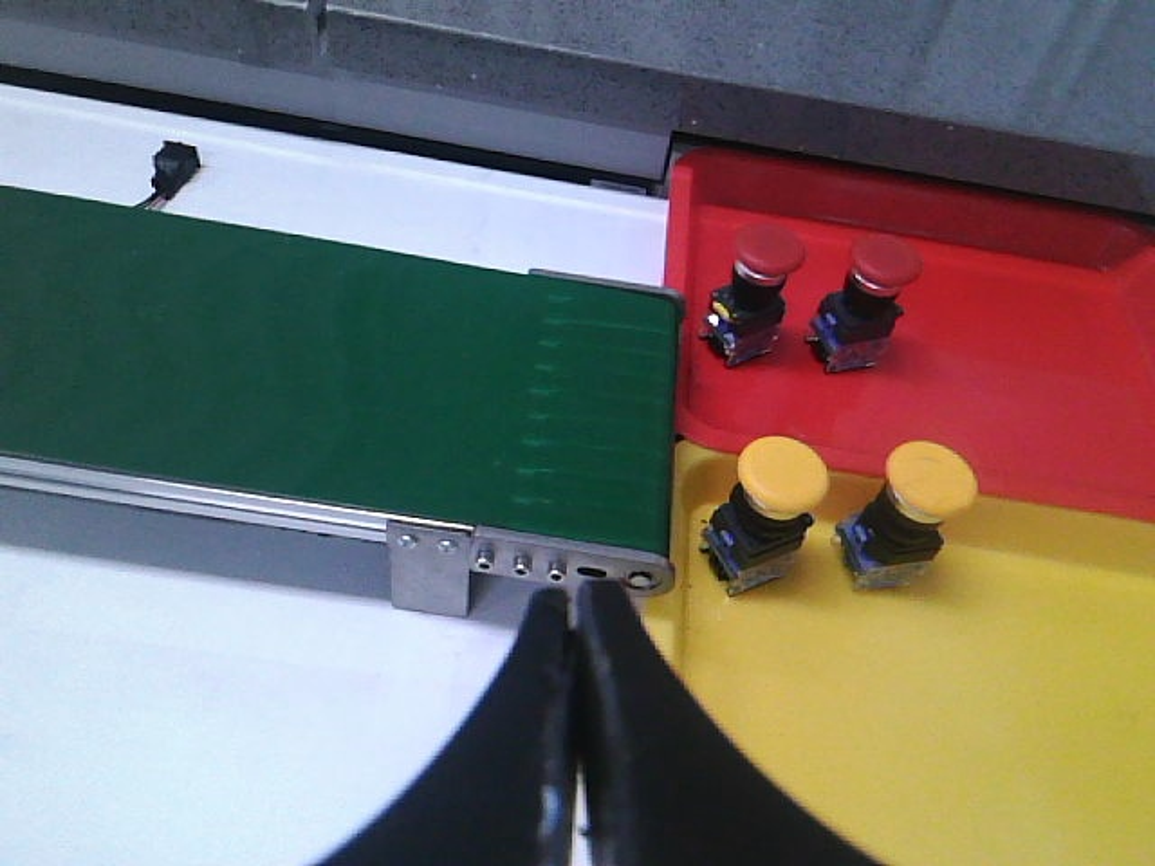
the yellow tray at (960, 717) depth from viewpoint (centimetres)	38.3
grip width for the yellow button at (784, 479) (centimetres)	3.6
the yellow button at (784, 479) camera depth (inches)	14.2
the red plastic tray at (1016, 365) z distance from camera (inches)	20.8
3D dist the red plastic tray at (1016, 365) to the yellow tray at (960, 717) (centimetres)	23.5
